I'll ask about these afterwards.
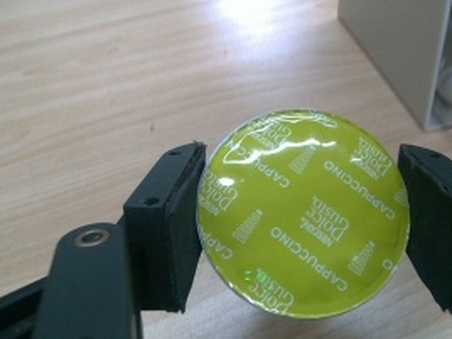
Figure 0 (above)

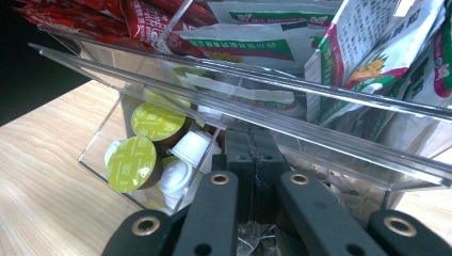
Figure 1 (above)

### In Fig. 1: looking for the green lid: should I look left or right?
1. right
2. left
2

